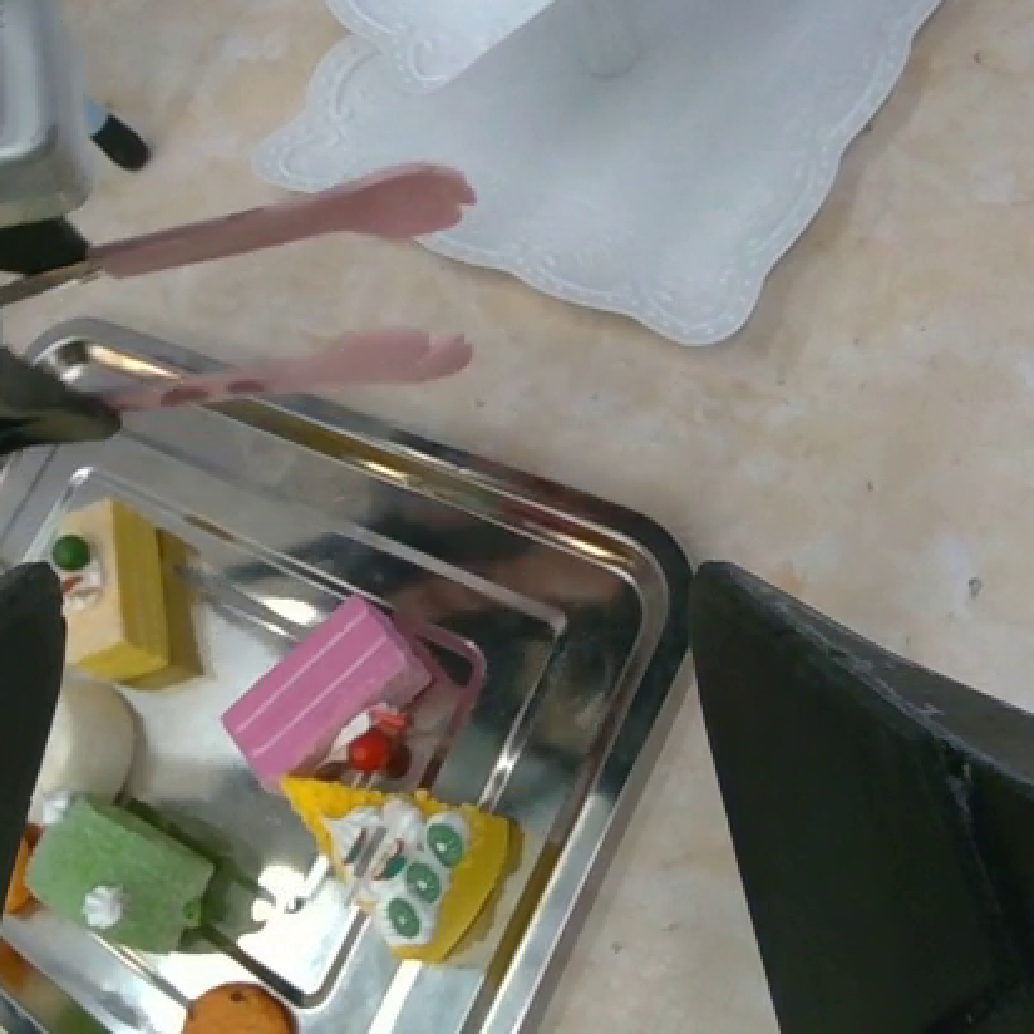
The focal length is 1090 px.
**With x increasing rightward, is the step dx from the pink pastry @ (355, 668) to the image centre positive?**
Yes.

**If a caption for this image read 'the white round pastry @ (89, 751) is on the right, the pink pastry @ (355, 668) is on the left', would the caption contain an error?**
Yes.

